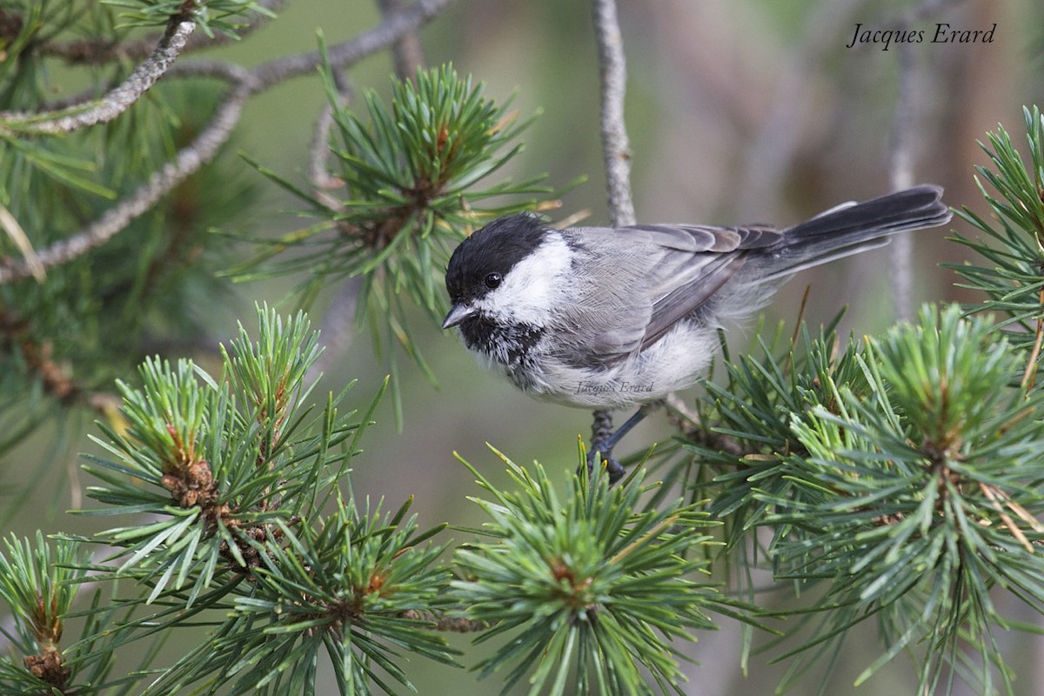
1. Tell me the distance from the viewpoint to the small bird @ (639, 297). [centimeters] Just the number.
29.2
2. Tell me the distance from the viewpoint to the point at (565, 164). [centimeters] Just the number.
42.3
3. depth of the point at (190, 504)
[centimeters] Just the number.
18.4
